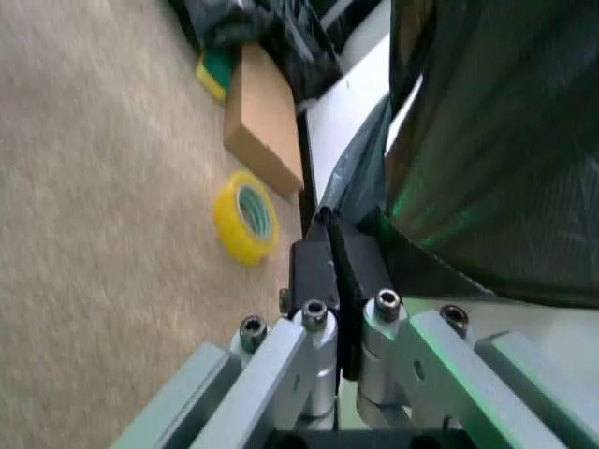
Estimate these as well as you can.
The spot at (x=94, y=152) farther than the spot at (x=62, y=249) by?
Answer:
2.6 inches
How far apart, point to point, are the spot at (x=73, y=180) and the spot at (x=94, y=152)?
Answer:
1.7 inches
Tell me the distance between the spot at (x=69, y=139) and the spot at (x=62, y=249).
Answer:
4.3 inches
